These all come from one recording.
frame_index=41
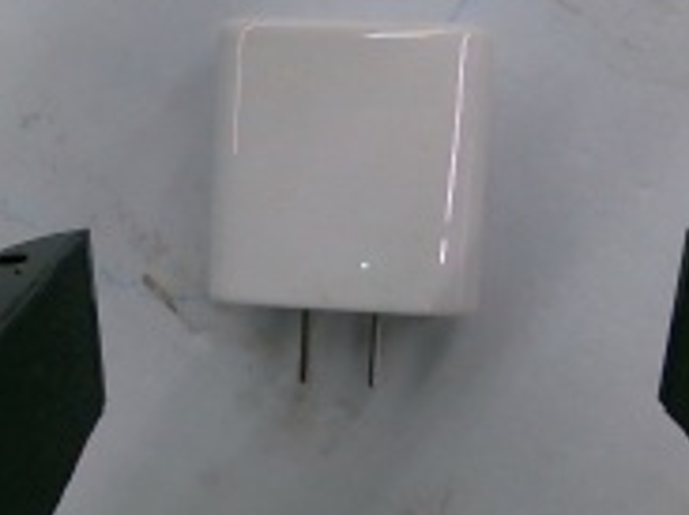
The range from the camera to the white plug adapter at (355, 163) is 138 millimeters.
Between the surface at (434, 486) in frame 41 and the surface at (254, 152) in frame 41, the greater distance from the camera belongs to the surface at (434, 486) in frame 41.
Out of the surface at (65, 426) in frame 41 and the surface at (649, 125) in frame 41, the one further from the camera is the surface at (649, 125) in frame 41.
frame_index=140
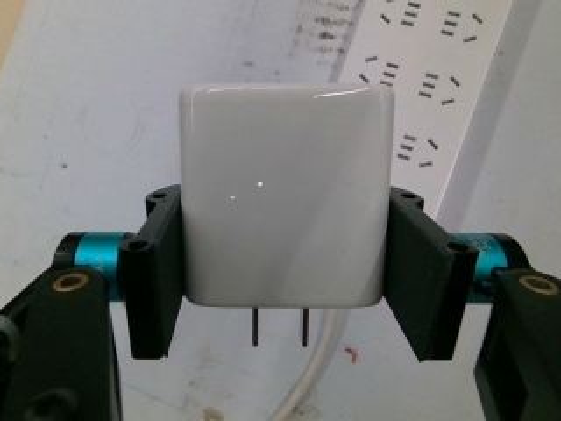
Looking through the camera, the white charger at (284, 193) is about 86 millimeters away.
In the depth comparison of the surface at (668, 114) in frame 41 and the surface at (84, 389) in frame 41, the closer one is the surface at (84, 389) in frame 41.
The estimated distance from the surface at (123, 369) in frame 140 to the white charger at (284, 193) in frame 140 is 269 millimeters.
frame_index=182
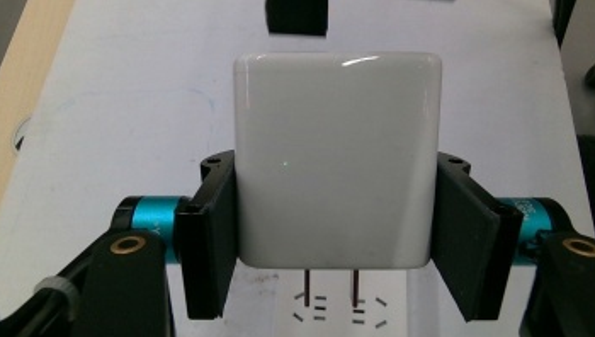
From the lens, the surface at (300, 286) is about 250 millimeters away.
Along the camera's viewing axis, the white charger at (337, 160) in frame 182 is 82 millimeters out.
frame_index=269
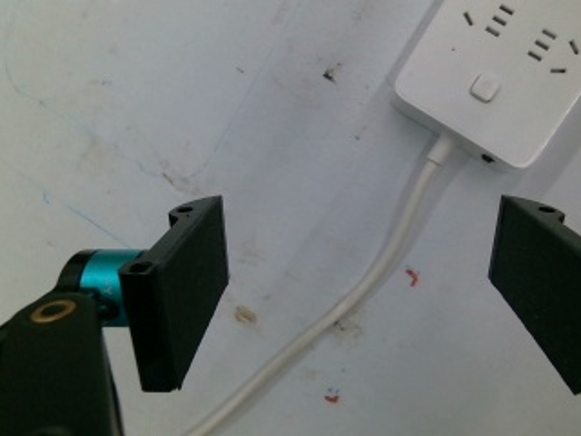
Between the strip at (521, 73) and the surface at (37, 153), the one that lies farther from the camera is the surface at (37, 153).
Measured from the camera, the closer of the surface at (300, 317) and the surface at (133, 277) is the surface at (133, 277).
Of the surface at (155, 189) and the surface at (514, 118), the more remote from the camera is the surface at (155, 189).
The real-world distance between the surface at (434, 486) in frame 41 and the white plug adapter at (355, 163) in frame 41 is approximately 71 millimeters.
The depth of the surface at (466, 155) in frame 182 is 294 millimeters.
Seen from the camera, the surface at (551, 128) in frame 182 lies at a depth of 291 millimeters.
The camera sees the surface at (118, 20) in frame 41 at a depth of 164 millimeters.
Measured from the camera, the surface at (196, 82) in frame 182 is 362 millimeters away.
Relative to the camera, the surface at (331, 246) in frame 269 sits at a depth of 252 millimeters.
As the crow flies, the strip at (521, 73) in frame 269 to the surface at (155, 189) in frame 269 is 234 millimeters.
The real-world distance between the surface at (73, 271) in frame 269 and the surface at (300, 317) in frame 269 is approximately 189 millimeters.
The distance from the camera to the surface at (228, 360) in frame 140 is 280 millimeters.
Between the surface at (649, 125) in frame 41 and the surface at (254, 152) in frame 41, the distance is 77 millimeters.
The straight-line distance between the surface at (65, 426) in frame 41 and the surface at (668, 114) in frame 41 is 124 millimeters.
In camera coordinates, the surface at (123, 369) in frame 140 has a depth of 287 millimeters.
